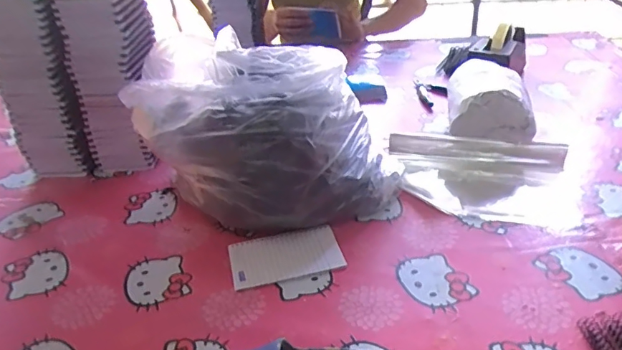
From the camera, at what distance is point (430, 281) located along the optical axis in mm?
550

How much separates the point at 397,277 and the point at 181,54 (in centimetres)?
43.3

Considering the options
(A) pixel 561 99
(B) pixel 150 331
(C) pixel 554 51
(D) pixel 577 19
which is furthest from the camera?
(D) pixel 577 19

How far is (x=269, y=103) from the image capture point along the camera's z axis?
56.7cm

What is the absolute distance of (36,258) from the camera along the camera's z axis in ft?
2.059

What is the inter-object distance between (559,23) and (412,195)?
1453 mm

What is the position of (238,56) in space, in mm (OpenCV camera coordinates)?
(-84, -137, 569)

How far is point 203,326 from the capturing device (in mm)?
516

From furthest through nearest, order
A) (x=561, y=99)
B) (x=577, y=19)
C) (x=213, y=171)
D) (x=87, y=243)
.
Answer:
(x=577, y=19)
(x=561, y=99)
(x=87, y=243)
(x=213, y=171)

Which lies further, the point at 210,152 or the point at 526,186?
the point at 526,186

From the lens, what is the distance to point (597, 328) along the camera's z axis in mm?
479

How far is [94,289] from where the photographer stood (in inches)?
22.60

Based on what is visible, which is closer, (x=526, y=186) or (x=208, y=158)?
(x=208, y=158)

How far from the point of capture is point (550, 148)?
0.719 m

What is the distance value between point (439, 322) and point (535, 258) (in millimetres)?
158

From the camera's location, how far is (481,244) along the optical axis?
0.599 meters

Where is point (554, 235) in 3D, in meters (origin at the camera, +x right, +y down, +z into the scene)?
(0.301, 0.075, 0.610)

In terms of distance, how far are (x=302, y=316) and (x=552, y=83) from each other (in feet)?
2.518

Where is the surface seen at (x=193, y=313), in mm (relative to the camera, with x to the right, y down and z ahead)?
(-127, 149, 533)

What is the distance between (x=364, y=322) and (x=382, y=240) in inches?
5.16

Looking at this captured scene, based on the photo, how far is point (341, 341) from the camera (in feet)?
1.615

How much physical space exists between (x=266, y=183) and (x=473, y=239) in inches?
10.36

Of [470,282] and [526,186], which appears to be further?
[526,186]
